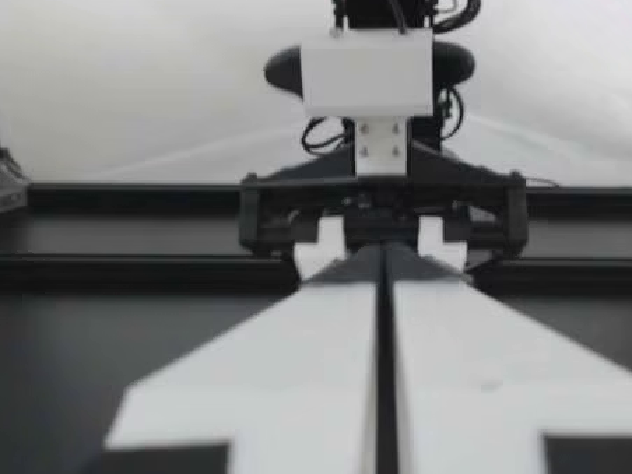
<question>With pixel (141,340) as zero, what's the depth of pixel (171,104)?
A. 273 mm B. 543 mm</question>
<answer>A.</answer>
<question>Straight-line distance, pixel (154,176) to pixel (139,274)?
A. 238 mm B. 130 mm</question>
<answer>A.</answer>
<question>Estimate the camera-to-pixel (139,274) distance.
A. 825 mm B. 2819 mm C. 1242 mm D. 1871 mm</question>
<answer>A.</answer>
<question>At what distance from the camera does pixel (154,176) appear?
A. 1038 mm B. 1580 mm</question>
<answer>A.</answer>
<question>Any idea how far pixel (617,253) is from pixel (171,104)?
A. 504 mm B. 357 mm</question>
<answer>A.</answer>
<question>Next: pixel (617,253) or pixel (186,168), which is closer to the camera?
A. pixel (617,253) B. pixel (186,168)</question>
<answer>A.</answer>
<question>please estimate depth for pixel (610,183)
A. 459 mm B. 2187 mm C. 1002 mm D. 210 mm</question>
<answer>C.</answer>
